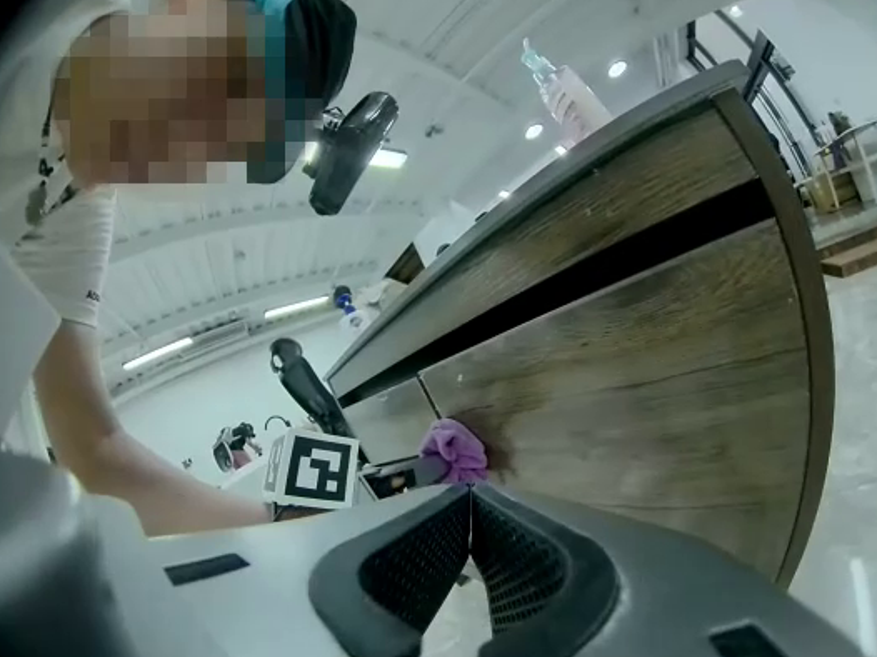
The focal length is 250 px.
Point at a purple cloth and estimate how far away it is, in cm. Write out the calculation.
Position in the image: (447, 441)
Opposite edges: (420, 451), (484, 451)
Apparent size = 484 - 420 = 64 px
True size: about 7.6 cm
Depth = focal length * true size / apparent size = 250 * 7.6 / 64 = 29.7 cm
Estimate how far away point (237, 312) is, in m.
3.224
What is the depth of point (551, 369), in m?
0.206
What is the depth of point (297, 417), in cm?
395.1
